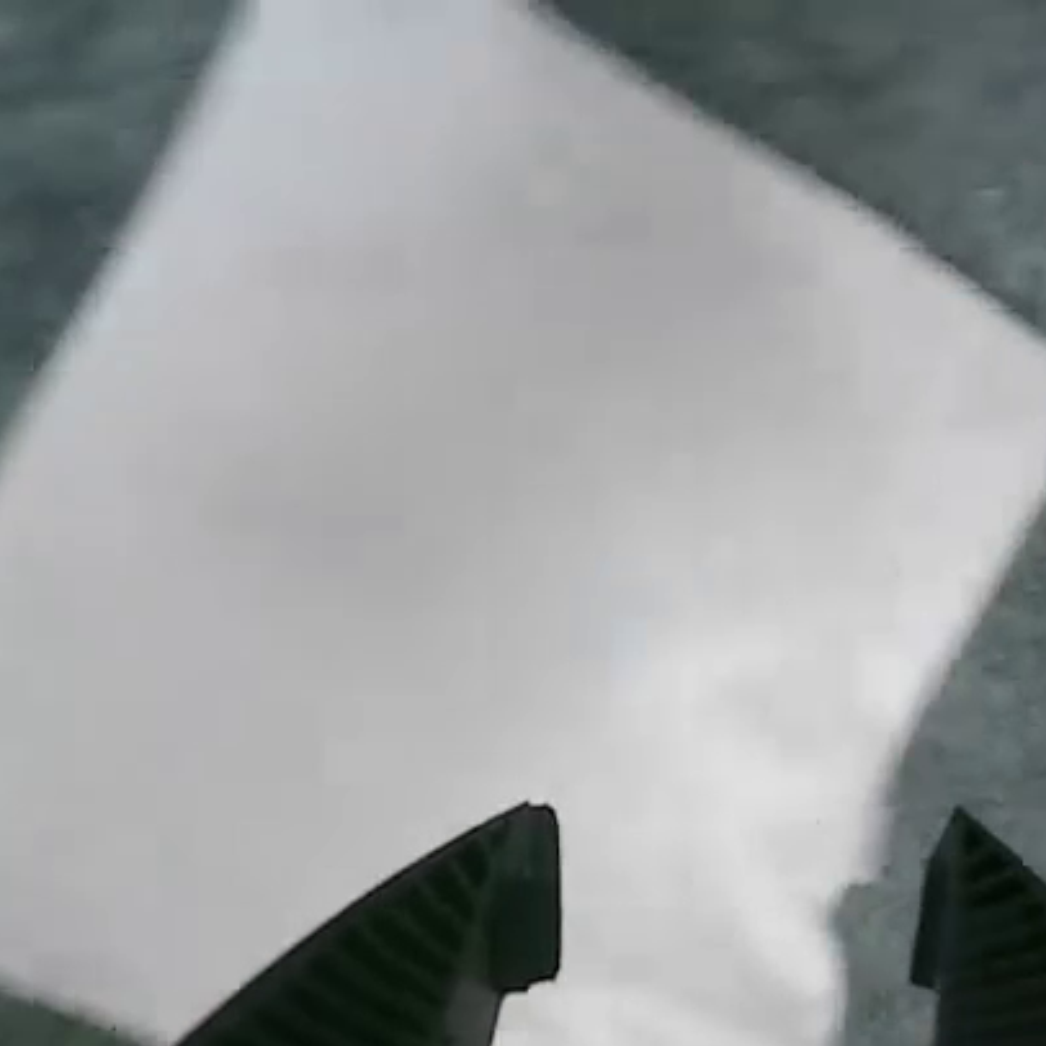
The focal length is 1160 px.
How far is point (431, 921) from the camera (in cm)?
10.7
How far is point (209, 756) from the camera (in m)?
0.19
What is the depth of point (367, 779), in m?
0.20
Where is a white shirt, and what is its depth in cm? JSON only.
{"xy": [459, 542], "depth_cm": 20.1}
